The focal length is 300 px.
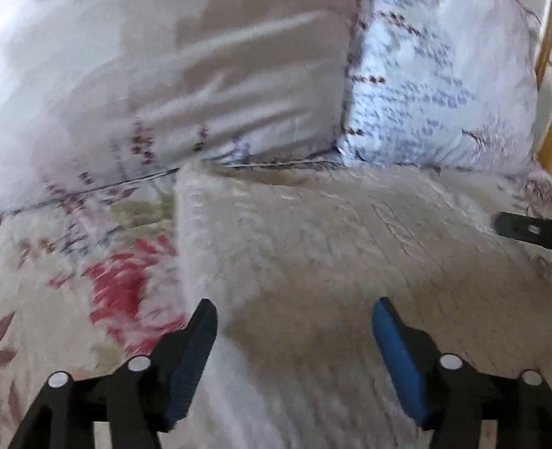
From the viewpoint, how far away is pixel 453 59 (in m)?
0.29

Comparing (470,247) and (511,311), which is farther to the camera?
(470,247)

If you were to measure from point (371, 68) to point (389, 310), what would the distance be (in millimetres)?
296

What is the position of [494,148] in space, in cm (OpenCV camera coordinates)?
(30.9, -11.2, 33.4)

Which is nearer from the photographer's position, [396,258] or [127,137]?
[396,258]

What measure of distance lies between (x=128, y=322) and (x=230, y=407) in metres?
0.10

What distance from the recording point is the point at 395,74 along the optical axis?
29.2cm

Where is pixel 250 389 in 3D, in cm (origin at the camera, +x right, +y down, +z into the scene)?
(-1.1, 6.5, 10.6)

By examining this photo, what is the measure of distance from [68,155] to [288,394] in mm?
248

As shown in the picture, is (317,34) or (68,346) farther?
(317,34)

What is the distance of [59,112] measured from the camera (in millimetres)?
183

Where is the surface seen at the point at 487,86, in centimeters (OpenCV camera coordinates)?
(28.5, -19.2, 30.1)

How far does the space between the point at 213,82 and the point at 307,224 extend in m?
0.15

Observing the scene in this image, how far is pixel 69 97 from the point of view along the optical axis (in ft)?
0.59

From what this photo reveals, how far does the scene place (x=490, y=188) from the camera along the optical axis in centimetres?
35.7

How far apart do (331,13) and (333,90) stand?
0.295 ft

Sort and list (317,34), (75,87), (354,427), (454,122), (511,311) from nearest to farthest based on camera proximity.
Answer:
1. (354,427)
2. (511,311)
3. (75,87)
4. (317,34)
5. (454,122)

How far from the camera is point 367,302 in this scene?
135 millimetres

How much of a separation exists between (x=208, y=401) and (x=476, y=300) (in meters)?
0.17

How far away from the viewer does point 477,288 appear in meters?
0.16

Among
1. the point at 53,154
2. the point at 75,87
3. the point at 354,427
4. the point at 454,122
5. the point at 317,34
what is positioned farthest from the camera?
the point at 454,122

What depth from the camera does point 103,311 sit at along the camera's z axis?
6.79 inches

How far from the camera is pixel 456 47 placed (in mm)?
285
